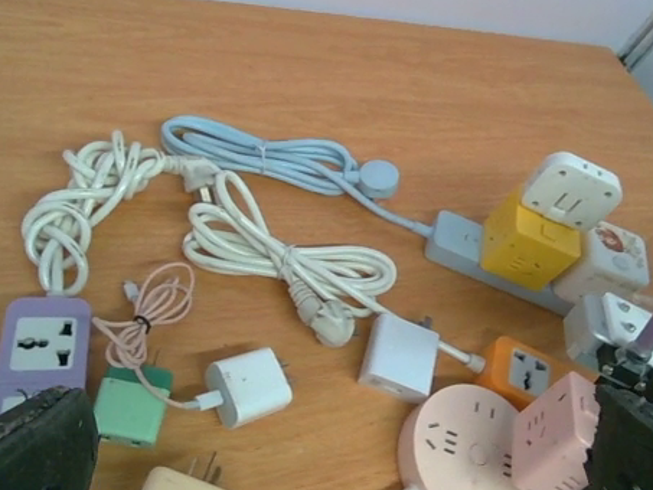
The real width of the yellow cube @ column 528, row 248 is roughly 77 millimeters.
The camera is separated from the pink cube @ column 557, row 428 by 339 millimeters.
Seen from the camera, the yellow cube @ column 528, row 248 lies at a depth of 455 millimeters.
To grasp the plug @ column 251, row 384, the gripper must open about 44 millimeters.
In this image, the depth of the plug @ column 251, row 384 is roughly 364 millimeters.
